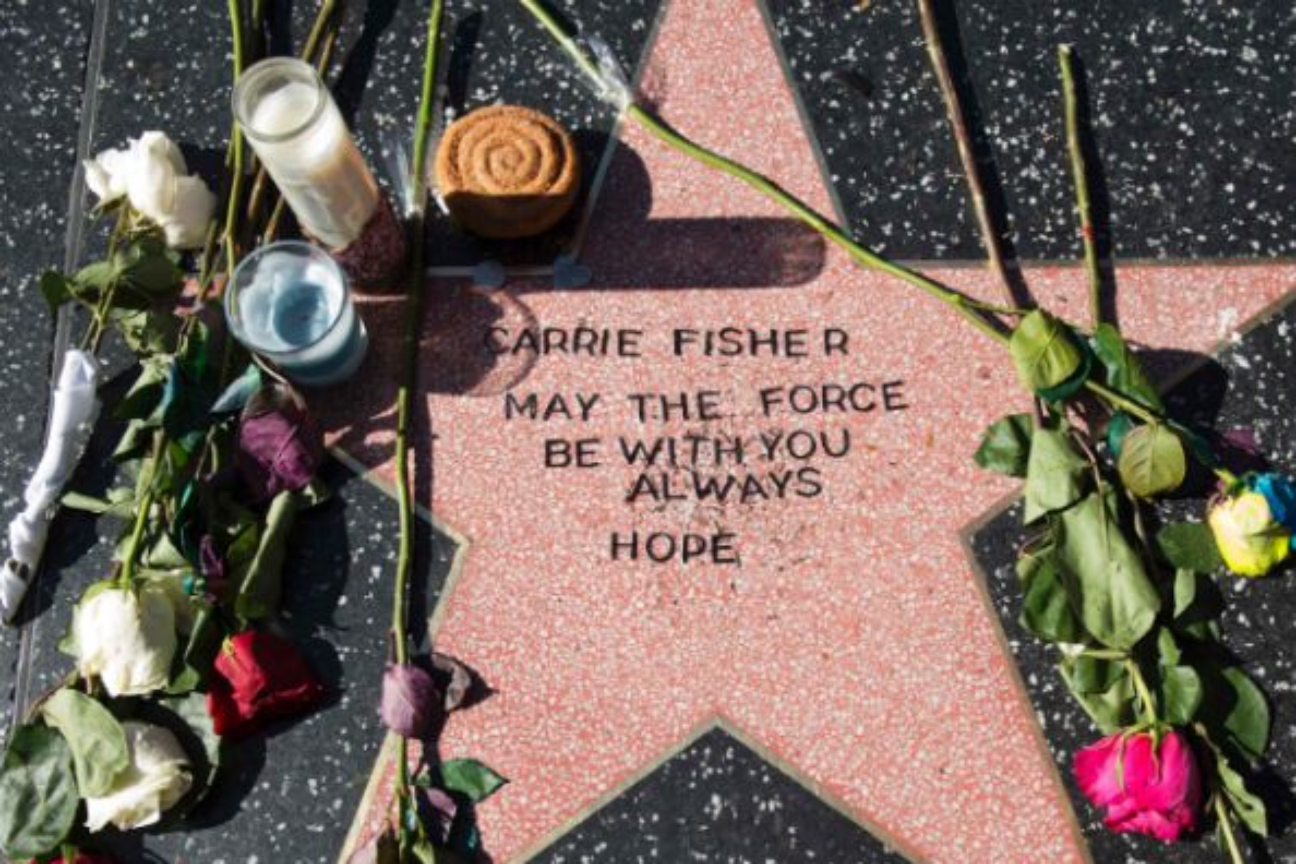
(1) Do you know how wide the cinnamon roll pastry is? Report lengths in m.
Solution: Probably around 0.10 m.
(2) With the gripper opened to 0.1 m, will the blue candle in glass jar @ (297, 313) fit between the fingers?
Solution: yes
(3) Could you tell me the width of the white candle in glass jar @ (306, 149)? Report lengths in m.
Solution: Looks like 0.06 m.
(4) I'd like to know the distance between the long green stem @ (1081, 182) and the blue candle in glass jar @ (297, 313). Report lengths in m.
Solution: Estimated: 0.54 m.
